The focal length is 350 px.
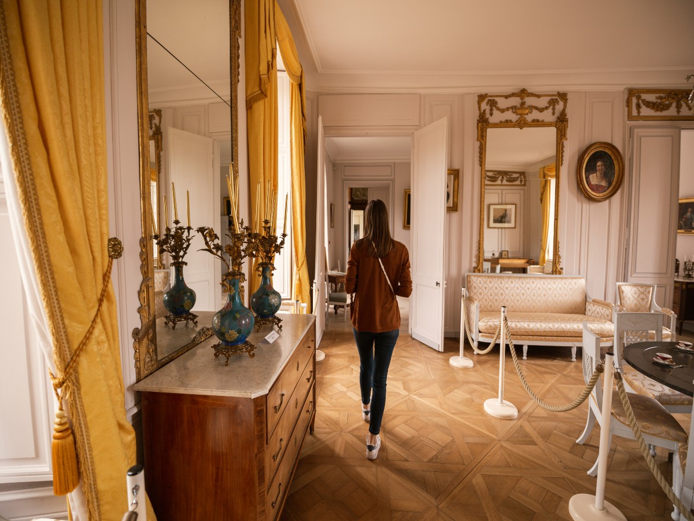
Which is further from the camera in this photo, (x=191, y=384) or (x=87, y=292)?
(x=191, y=384)

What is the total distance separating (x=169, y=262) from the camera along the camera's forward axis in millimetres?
1441

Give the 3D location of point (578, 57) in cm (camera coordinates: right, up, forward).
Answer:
(262, 230, 393)

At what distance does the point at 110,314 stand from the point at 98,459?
39 cm

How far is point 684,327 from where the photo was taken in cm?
480

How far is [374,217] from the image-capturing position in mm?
1920

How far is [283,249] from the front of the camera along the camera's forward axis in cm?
360

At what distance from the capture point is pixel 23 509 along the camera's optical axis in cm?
105

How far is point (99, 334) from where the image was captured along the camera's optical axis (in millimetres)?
955

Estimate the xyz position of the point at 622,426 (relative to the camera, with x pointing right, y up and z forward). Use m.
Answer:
(1.43, -0.86, 1.80)

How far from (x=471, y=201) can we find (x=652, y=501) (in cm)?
335

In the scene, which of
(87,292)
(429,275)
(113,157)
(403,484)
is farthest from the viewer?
(429,275)

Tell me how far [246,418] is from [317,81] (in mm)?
4258

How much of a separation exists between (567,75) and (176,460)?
537cm

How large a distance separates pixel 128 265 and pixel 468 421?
239 centimetres

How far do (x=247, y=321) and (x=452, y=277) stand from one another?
3.60 meters

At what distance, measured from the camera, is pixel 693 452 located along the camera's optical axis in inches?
57.5

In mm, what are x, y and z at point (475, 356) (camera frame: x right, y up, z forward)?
(1437, -1080, 3896)

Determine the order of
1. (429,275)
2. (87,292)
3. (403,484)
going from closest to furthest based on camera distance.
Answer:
(87,292)
(403,484)
(429,275)

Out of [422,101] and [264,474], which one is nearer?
[264,474]

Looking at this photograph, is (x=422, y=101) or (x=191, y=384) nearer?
(x=191, y=384)

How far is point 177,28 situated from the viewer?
4.79 feet

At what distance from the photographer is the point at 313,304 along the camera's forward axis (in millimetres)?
3631
